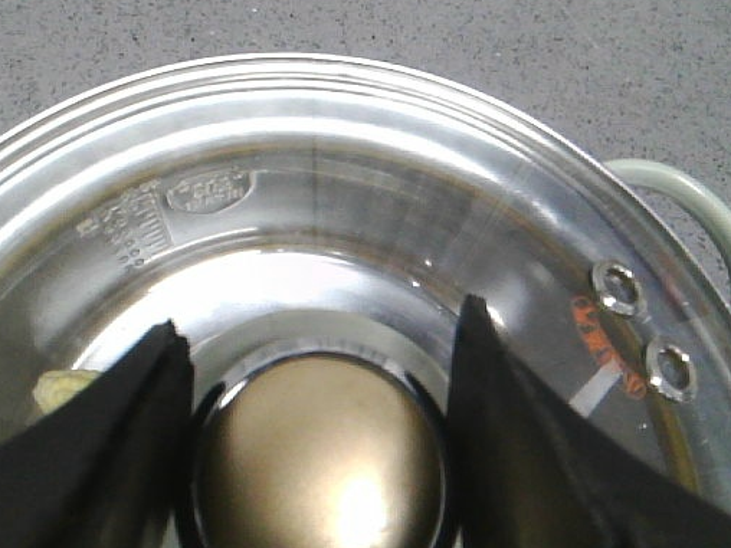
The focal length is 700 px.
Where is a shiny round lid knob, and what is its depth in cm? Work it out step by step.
Location: (314, 471)
Edges: (192, 495), (445, 454)
Size in the image = √((445 − 192)² + (495 − 454)²) = 256 px
Physical size ≈ 3.8 cm
Depth = focal length × physical size ÷ size in the image = 700 × 3.8 ÷ 256 = 10.4 cm
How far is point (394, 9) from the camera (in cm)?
40.1
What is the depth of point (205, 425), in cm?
10.7
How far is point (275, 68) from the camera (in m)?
0.205
